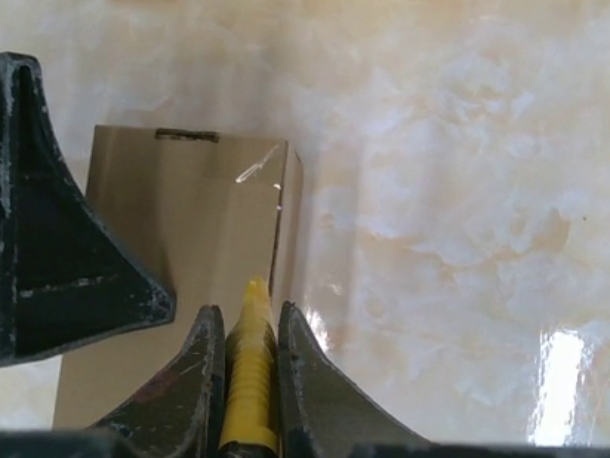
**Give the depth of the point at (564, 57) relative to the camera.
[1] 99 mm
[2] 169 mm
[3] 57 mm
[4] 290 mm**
4

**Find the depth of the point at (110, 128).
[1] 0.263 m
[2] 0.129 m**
1

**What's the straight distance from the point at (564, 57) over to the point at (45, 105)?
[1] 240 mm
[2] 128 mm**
1

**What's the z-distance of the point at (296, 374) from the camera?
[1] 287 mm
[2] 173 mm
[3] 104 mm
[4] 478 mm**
3

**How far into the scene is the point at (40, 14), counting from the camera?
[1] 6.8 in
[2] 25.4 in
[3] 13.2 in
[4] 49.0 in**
3

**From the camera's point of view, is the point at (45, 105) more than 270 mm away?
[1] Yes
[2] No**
2

